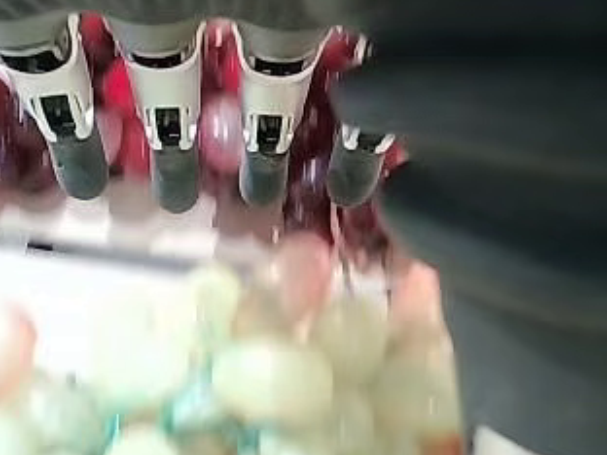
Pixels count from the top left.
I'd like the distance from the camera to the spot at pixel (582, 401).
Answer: 6.2 centimetres
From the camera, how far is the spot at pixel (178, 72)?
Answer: 13.8 centimetres
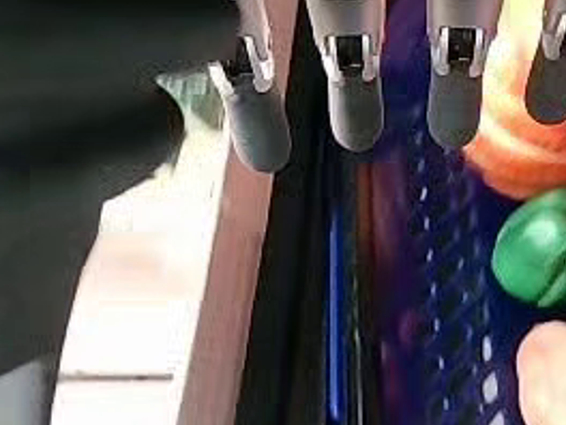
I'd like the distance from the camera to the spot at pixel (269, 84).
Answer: 16.5 centimetres
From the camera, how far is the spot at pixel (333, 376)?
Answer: 38.3 centimetres
